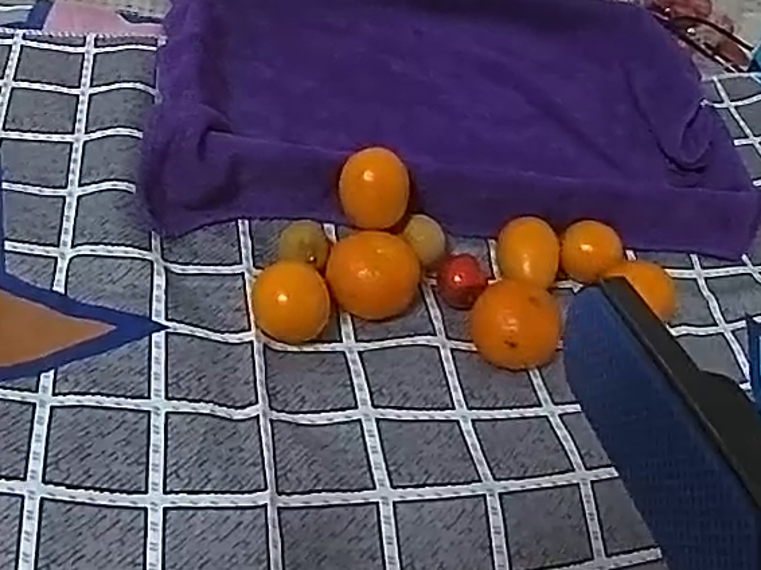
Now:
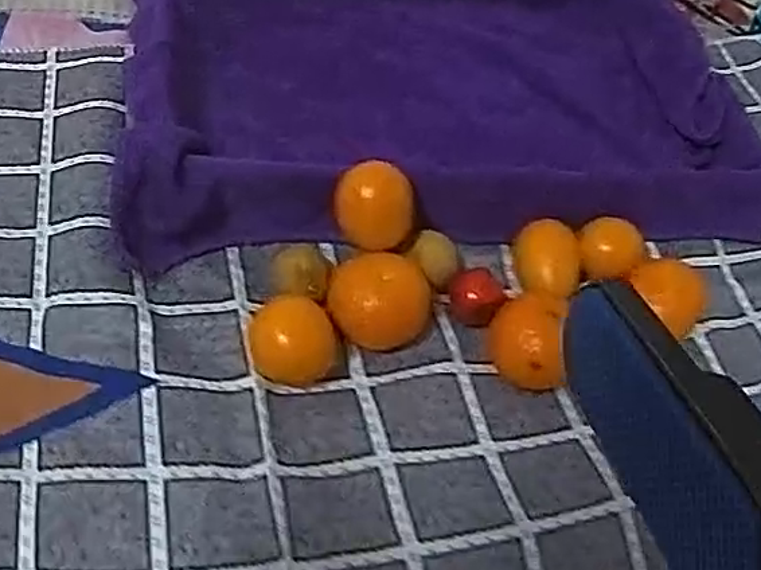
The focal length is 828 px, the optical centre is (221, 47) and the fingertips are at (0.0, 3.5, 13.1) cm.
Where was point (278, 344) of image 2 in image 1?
[277, 302]
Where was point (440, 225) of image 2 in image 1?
[432, 212]
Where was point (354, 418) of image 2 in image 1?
[342, 377]
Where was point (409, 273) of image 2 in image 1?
[401, 251]
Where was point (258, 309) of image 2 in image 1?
[262, 273]
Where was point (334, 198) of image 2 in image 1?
[338, 180]
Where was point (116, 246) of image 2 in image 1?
[139, 209]
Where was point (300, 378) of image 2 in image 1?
[295, 336]
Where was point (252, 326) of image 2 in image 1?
[255, 287]
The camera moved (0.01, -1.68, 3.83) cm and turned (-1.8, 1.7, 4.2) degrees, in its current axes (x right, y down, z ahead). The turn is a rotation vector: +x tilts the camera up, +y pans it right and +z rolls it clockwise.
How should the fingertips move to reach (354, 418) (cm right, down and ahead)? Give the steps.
Match in image 1: (342, 377)
Lens distortion: too large to triangulate
Estimated depth ≈ 27.7 cm
Right of the camera ≈ 4.8 cm
Down from the camera ≈ 13.5 cm
From the fingertips = (right, down, depth) − fingertips = (4.8, 13.5, 27.7) − (0.0, 3.5, 13.1) = (4.8, 10.0, 14.6) cm
Between the fingers? no
